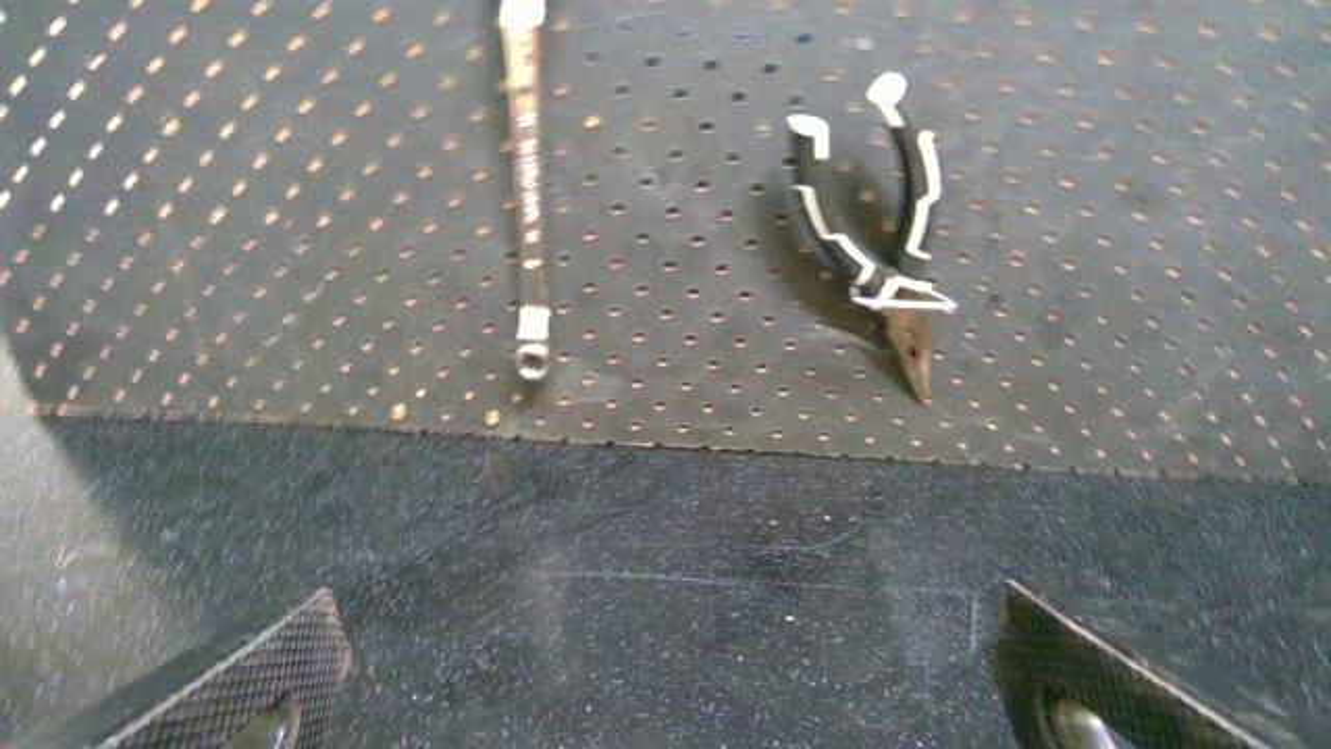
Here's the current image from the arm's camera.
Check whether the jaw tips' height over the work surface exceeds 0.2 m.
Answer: no
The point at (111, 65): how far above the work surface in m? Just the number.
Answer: 0.183
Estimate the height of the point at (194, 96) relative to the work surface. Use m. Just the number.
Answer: 0.171
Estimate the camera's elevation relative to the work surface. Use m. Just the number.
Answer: 0.231
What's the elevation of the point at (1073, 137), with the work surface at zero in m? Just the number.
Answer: 0.173
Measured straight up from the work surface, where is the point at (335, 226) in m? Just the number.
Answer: 0.114
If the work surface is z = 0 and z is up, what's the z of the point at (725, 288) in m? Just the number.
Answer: 0.093
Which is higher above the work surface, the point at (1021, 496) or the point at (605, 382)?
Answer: point at (605, 382)
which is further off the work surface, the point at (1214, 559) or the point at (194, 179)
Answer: point at (194, 179)
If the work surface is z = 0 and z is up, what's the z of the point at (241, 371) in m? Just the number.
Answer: 0.030
